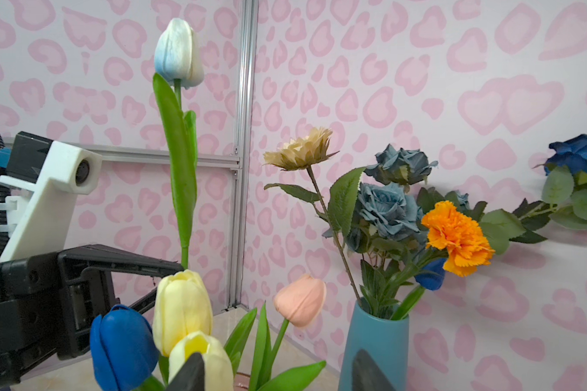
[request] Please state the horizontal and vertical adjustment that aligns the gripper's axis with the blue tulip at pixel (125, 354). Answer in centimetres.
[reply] left by 8.2 centimetres, then down by 5.3 centimetres
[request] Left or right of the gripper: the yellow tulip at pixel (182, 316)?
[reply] left
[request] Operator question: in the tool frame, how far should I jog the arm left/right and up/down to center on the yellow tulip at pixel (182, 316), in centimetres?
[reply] left by 4.8 centimetres, then down by 3.2 centimetres
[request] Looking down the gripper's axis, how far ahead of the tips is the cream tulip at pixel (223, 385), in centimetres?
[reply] roughly 2.6 centimetres
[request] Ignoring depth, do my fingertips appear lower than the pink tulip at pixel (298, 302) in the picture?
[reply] yes
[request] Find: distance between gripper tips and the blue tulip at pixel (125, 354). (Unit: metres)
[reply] roughly 0.108 metres
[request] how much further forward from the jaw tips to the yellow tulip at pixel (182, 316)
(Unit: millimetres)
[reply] roughly 51 millimetres
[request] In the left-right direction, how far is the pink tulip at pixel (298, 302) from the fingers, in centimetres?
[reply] right by 1.9 centimetres
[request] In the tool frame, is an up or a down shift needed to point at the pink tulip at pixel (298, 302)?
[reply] down
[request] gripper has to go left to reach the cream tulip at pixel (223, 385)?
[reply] yes
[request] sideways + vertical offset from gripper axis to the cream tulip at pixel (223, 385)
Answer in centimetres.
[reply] left by 2.5 centimetres, then down by 4.9 centimetres
